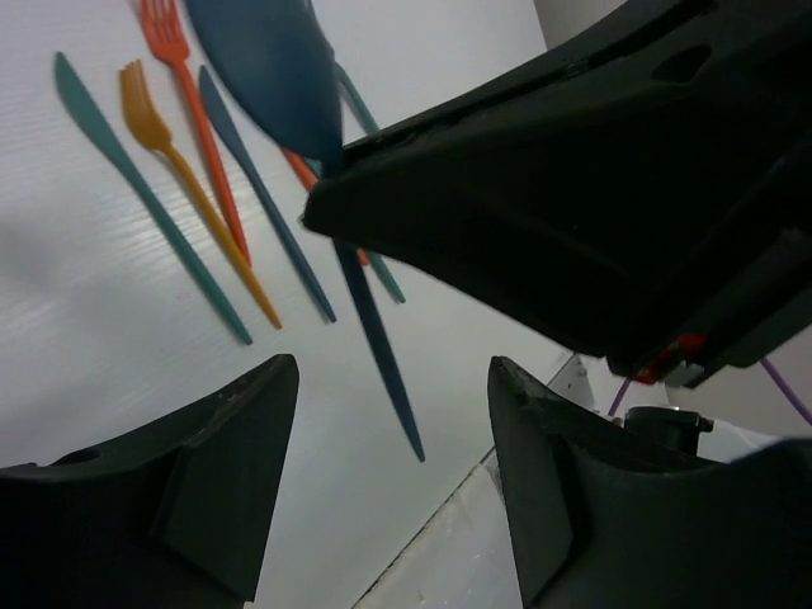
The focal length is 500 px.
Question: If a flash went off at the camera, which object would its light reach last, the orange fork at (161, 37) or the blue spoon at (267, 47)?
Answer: the orange fork

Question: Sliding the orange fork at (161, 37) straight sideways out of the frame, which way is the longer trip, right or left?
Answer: right

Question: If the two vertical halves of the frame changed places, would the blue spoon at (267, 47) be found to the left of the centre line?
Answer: no

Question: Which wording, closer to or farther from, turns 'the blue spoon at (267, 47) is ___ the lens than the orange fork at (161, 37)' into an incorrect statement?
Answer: farther from

